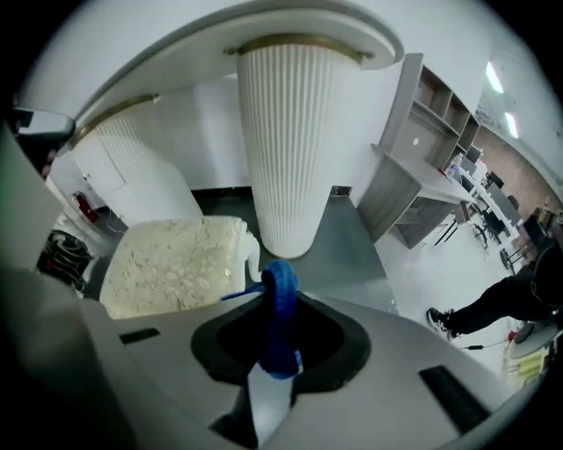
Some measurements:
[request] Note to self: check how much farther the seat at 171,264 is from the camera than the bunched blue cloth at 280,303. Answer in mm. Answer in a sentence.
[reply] The front-to-back separation from the bunched blue cloth at 280,303 back to the seat at 171,264 is 86 mm.
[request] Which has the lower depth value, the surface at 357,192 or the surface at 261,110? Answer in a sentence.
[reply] When the surface at 357,192 and the surface at 261,110 are compared by distance to the camera, the closer is the surface at 261,110.
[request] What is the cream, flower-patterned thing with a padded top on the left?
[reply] A cushioned stool
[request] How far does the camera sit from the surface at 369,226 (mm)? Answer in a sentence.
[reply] From the look of it, the surface at 369,226 is 815 mm from the camera.
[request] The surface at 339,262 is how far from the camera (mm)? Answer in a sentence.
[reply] From the viewpoint of this photo, the surface at 339,262 is 625 mm away.
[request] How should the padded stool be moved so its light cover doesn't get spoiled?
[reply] Lift it by its frame or legs with clean hands rather than dragging it by the cover.
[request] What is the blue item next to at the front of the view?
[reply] The blue item is right by the gripper, in front of its black part.
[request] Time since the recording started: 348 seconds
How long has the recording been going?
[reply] The recording has been going for 348 seconds.
